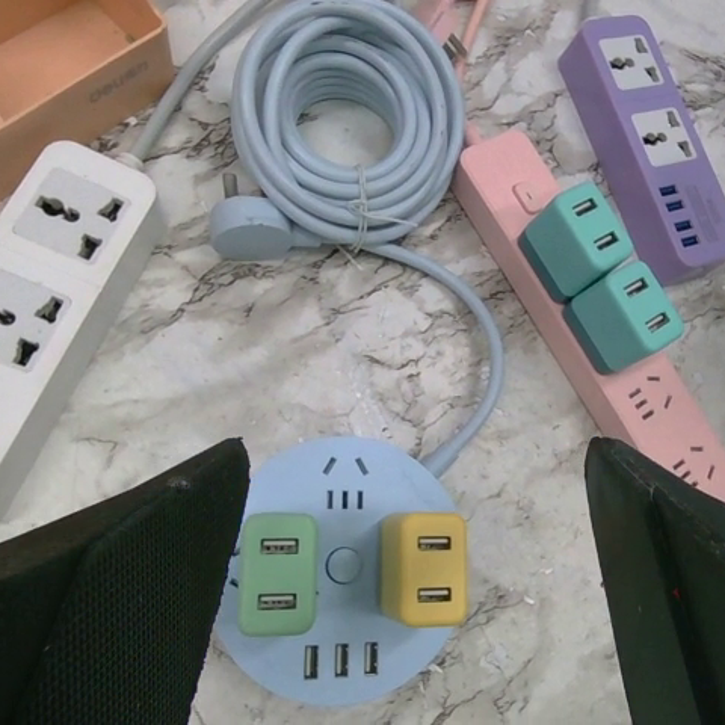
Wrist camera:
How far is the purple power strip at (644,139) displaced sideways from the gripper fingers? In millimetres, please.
right 122 millimetres

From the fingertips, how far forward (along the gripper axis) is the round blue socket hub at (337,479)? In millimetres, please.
61 millimetres

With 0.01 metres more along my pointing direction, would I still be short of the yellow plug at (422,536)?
yes

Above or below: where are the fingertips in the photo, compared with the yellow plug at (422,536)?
above

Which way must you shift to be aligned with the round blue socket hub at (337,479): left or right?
left

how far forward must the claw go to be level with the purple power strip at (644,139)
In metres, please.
0.260 metres

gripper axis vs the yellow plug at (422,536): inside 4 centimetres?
no

